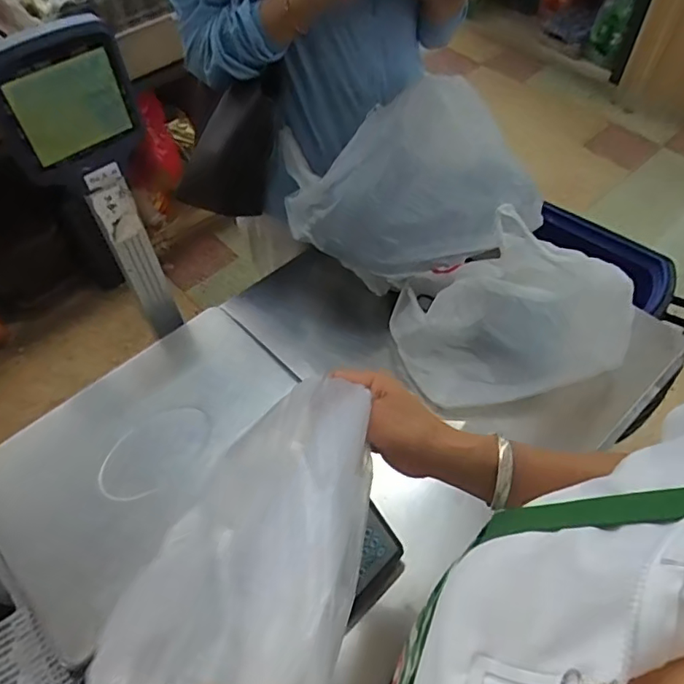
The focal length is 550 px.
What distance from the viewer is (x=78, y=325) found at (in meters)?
1.913

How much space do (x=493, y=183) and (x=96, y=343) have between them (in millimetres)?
1518

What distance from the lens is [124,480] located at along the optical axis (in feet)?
1.865

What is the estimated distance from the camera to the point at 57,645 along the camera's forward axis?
48.9 cm

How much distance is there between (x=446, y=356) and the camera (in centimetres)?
79.4

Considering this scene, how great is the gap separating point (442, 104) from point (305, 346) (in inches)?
16.47

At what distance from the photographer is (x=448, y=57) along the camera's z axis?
2.095 m

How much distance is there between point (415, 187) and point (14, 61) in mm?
496

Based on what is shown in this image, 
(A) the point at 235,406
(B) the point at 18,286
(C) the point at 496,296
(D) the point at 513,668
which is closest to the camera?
(D) the point at 513,668

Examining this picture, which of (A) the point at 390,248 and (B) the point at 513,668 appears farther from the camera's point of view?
(A) the point at 390,248

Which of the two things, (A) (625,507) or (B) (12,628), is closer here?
(A) (625,507)

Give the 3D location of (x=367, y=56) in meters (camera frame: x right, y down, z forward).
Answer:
(0.038, -0.416, 0.798)

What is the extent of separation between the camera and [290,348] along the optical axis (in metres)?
0.908

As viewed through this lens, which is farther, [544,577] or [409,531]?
[409,531]

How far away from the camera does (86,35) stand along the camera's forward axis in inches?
17.27

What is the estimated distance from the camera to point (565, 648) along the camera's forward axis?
0.774ft

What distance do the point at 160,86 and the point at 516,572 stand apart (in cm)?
196.6

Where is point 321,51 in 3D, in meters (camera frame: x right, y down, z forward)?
(-0.029, -0.414, 0.780)

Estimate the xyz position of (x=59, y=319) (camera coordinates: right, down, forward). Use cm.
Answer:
(-96.6, -7.9, 187.2)

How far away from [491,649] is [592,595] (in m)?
0.056

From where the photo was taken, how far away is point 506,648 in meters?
0.254

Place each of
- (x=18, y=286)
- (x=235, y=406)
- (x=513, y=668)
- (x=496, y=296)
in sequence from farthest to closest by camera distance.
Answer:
(x=18, y=286) > (x=496, y=296) > (x=235, y=406) > (x=513, y=668)

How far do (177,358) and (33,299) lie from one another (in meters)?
1.376
